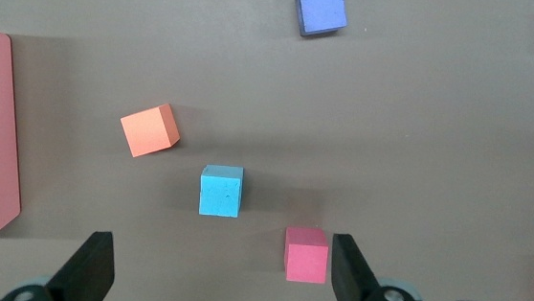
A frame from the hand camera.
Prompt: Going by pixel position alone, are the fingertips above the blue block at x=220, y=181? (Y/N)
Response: N

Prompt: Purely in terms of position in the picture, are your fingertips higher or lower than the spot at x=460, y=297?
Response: higher

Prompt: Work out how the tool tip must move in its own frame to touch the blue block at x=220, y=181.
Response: left by 3.0 cm, down by 8.6 cm, forward by 36.8 cm

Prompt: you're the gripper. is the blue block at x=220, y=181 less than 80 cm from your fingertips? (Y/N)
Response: Y

